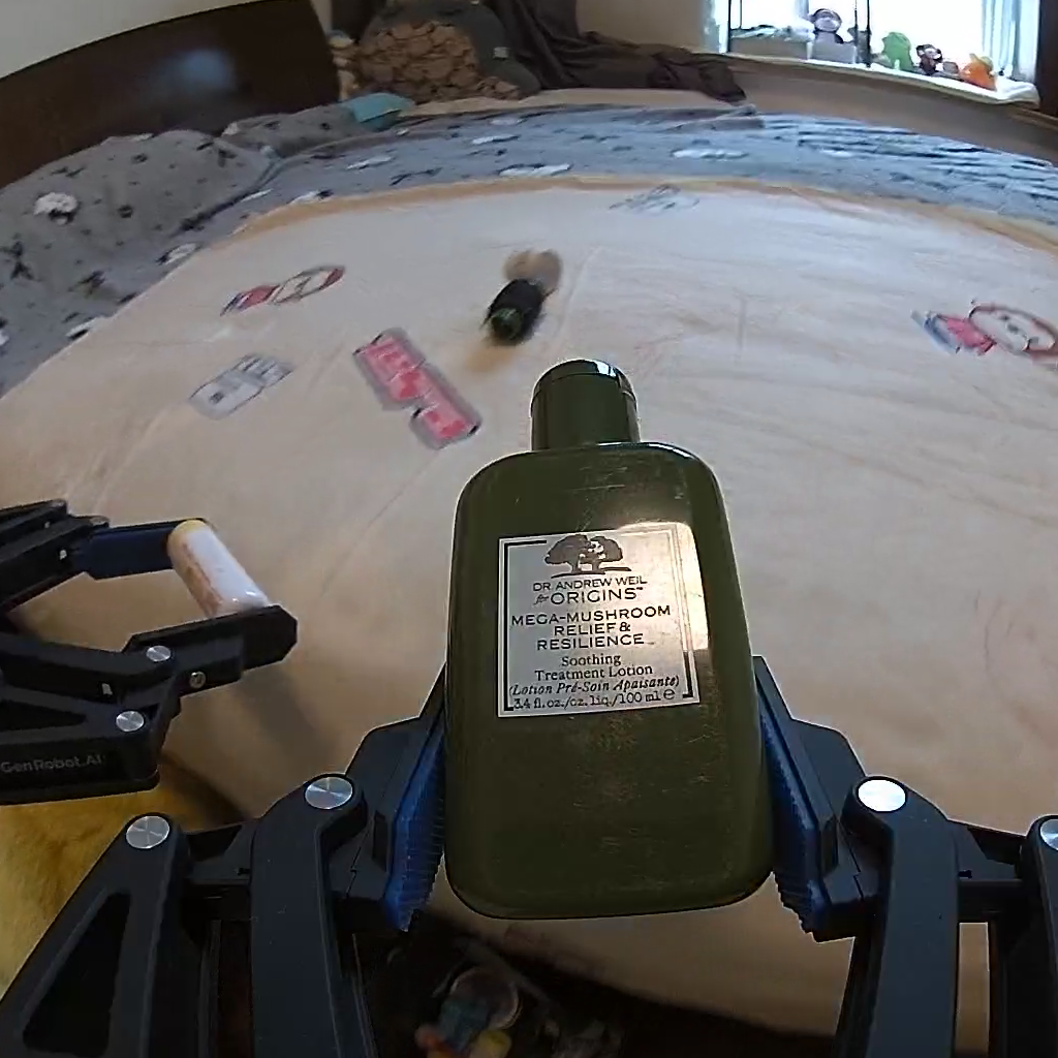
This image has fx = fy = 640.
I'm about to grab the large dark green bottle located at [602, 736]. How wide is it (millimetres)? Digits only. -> 45
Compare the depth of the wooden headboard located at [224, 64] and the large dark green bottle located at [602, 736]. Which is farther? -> wooden headboard
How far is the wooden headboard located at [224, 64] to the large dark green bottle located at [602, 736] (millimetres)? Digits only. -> 1857
